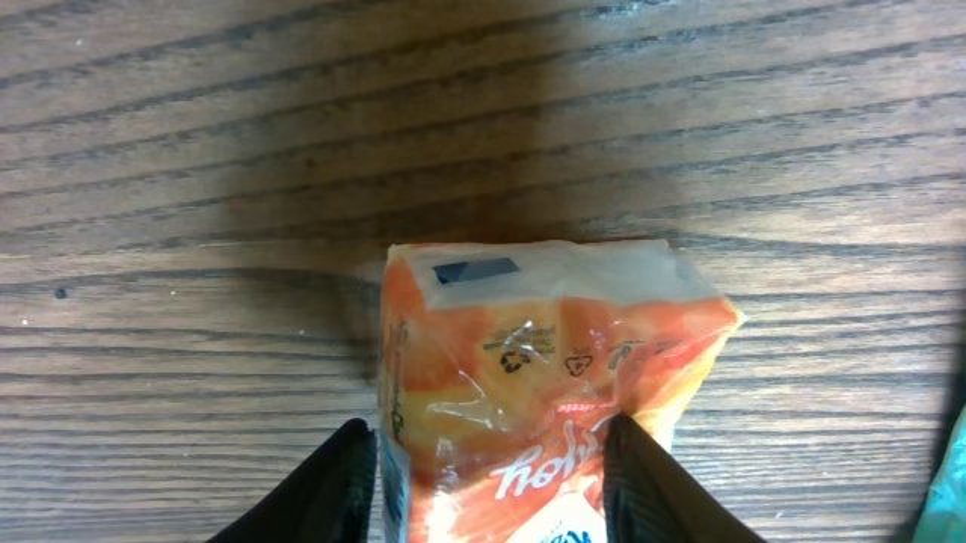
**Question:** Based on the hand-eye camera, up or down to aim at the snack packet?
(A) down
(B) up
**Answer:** (B)

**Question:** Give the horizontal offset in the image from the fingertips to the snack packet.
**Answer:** right 0.4 in

